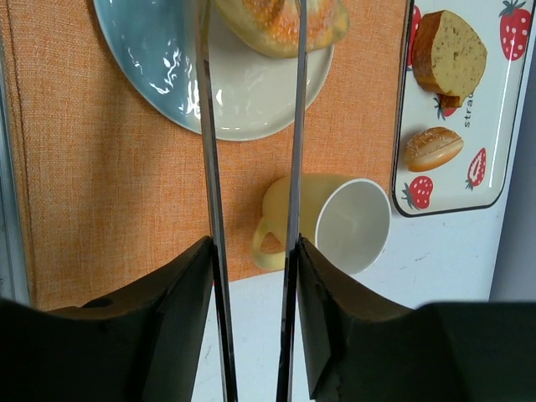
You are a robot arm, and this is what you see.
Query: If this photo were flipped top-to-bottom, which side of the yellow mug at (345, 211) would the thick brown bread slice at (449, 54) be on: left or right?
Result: right
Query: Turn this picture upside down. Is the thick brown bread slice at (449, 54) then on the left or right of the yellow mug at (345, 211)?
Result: left
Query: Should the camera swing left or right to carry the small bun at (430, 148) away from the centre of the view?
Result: left
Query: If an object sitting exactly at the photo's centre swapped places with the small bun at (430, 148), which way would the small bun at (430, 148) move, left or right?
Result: left
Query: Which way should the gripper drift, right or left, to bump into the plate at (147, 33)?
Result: left
